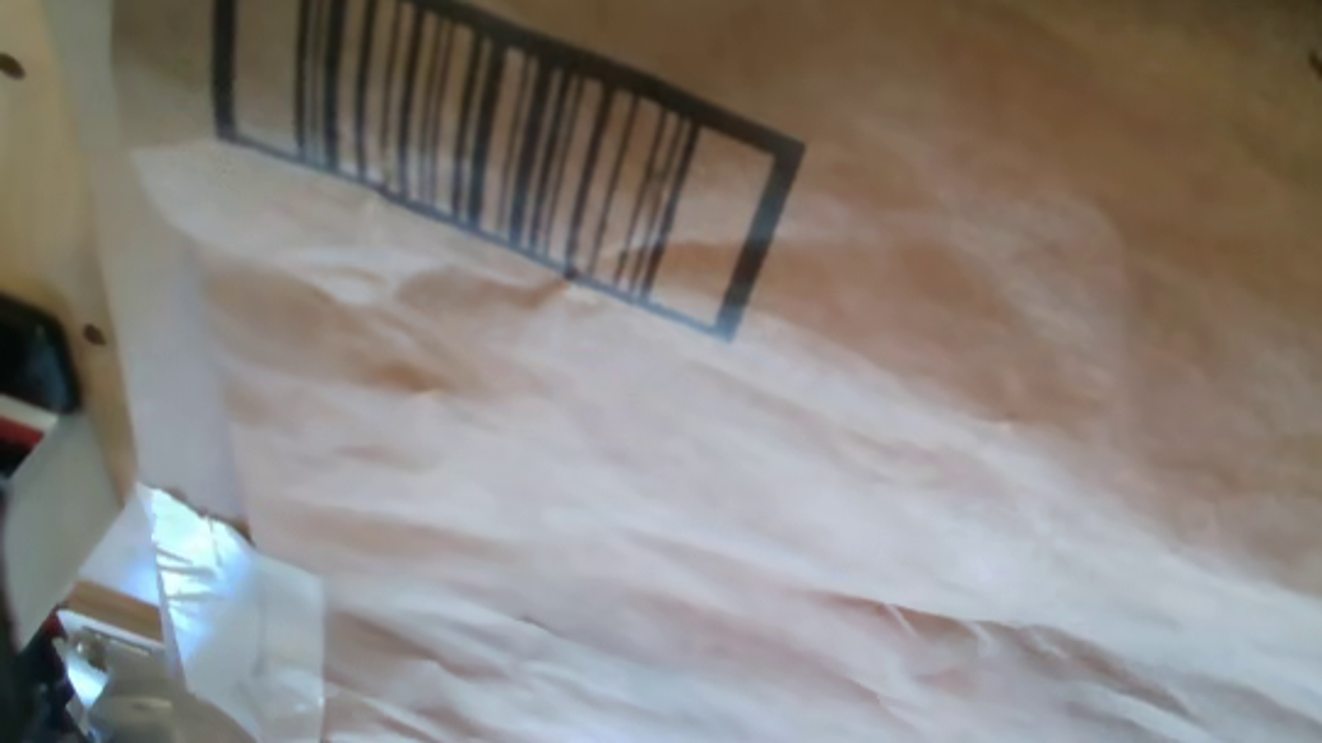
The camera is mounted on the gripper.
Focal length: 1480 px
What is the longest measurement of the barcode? It comes to about 7 cm.
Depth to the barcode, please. Close to 18 cm.
